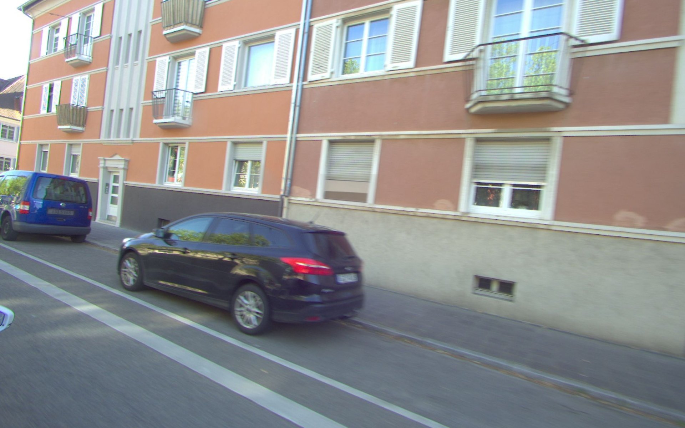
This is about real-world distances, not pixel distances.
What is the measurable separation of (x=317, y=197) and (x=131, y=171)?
30.5 feet

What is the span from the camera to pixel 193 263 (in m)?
4.99

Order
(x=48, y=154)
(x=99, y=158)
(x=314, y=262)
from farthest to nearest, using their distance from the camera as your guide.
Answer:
(x=48, y=154) > (x=99, y=158) > (x=314, y=262)

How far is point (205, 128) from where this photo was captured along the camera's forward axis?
39.1ft

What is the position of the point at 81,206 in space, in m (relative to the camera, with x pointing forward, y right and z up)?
(9.73, -7.26, 0.45)

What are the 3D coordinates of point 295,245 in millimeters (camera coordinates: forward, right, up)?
(4398, -611, -265)

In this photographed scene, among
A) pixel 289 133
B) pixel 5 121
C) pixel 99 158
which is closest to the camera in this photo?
pixel 289 133

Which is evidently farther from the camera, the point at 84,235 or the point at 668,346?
the point at 84,235

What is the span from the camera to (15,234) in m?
8.86

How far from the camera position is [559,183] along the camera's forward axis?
653 cm

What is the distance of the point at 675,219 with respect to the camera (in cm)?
569

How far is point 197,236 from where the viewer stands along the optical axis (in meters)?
5.28

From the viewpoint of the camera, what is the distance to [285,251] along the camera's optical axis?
172 inches

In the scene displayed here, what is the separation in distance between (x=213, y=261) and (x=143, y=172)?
434 inches

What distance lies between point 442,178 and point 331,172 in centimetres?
304

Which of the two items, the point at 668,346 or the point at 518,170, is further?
the point at 518,170

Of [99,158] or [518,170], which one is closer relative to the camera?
[518,170]

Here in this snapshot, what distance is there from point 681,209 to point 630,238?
80 cm

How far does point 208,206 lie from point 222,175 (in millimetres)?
1101

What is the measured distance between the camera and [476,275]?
717 cm

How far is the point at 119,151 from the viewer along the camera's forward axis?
48.5ft

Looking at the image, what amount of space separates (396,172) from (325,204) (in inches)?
81.1

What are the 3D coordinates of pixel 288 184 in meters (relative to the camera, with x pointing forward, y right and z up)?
(9.75, -1.55, 1.05)
